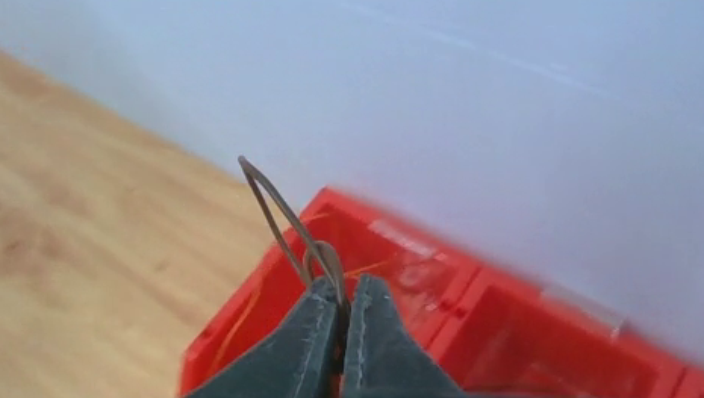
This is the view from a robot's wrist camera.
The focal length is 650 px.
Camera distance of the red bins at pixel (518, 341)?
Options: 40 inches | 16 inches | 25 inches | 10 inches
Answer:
16 inches
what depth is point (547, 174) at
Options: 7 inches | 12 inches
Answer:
12 inches
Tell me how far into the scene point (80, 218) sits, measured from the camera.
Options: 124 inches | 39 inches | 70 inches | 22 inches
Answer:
22 inches
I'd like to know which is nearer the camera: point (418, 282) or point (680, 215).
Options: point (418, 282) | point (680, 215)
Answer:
point (680, 215)
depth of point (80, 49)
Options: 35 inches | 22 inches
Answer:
22 inches
